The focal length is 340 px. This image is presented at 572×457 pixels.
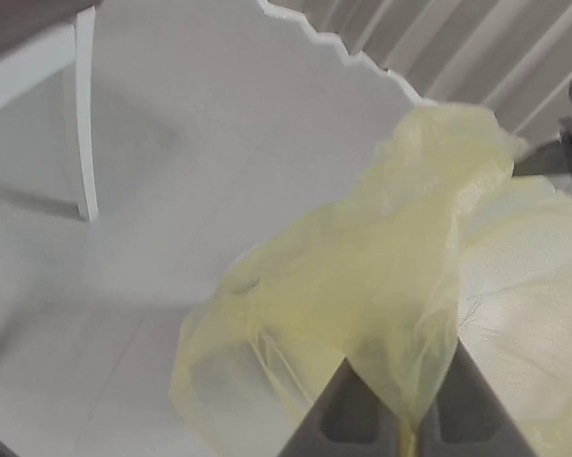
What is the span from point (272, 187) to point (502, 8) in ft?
3.431

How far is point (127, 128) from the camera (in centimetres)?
73.5

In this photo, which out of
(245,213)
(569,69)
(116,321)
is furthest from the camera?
(569,69)

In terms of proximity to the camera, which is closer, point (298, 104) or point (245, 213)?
point (245, 213)

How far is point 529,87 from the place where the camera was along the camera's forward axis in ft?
3.375

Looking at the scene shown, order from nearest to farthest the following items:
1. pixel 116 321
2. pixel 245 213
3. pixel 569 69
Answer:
pixel 116 321 < pixel 245 213 < pixel 569 69

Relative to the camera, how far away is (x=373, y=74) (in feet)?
4.148

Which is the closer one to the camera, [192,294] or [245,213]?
[192,294]

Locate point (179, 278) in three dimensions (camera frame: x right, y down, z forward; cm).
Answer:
(-19.1, 9.1, 63.3)

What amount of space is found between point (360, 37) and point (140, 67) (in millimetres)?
838

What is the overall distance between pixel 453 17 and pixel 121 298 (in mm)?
1359

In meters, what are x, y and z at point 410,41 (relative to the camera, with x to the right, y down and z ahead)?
(0.476, -0.748, 1.154)

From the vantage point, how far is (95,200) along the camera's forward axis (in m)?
0.593

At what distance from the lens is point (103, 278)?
58.5 cm

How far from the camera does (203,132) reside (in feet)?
2.659

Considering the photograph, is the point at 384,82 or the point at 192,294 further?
the point at 384,82

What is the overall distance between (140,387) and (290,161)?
1.928 feet

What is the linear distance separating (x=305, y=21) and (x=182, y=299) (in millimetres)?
1199

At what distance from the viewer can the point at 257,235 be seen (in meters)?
0.733

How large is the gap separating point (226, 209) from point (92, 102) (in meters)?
0.407

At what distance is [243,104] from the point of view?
0.904m

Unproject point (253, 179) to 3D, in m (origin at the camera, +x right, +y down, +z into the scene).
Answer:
(-0.076, -0.110, 0.796)

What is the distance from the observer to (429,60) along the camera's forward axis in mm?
1174
